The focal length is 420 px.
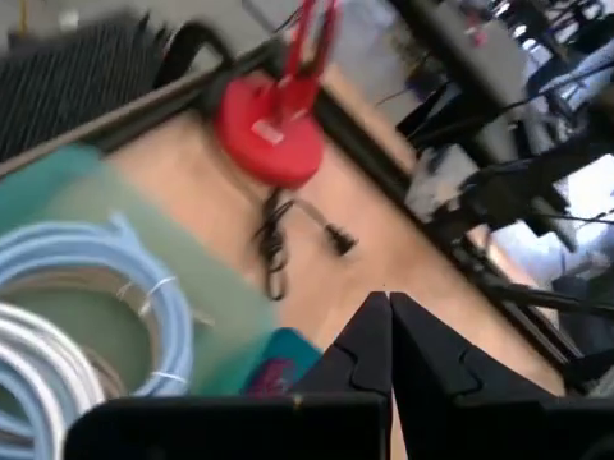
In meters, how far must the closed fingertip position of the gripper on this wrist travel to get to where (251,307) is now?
0.228

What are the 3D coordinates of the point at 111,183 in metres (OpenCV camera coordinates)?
(-0.135, -0.032, 0.302)

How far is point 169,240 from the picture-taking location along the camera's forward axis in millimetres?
312

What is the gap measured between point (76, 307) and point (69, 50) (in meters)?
0.639

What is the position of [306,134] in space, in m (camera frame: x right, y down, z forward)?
(0.000, -0.119, 0.520)

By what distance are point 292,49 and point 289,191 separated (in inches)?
5.96

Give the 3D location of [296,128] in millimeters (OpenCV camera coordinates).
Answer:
(-12, -125, 514)

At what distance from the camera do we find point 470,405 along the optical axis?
53 millimetres

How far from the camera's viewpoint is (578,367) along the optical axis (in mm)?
667

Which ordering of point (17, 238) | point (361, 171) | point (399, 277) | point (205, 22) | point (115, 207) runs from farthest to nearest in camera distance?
point (361, 171), point (399, 277), point (205, 22), point (115, 207), point (17, 238)

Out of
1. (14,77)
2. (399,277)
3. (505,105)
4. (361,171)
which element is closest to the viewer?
(399,277)

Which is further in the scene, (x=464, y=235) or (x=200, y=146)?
(x=464, y=235)

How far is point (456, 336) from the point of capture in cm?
7.6

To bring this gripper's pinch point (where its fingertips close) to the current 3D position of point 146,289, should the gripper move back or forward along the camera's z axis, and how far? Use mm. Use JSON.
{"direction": "forward", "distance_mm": 179}

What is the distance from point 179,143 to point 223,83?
91 millimetres

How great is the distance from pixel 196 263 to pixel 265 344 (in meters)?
0.079

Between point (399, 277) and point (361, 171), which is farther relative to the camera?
point (361, 171)

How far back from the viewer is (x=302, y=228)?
474 mm

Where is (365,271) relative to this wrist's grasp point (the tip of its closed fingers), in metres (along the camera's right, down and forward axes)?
(0.051, 0.031, 0.394)

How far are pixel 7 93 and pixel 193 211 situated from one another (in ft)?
1.516

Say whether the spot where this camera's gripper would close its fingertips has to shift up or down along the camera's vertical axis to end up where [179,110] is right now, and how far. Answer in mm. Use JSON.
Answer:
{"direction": "up", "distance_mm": 142}

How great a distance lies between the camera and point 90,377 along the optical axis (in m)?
0.214

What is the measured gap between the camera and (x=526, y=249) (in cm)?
82.7

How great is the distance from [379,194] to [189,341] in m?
0.393

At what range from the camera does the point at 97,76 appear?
76.4 cm

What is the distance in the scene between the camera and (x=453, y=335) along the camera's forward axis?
0.251 ft

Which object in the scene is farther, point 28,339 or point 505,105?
point 505,105
